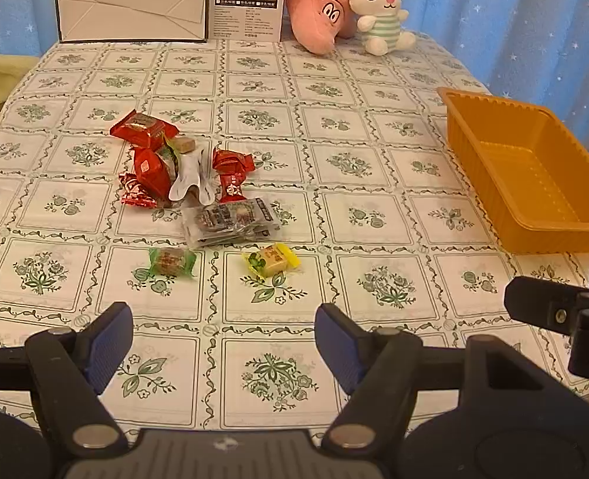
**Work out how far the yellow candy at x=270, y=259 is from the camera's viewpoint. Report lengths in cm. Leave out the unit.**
36.9

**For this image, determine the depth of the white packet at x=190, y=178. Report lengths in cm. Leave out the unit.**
40.7

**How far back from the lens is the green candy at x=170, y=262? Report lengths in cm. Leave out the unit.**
34.7

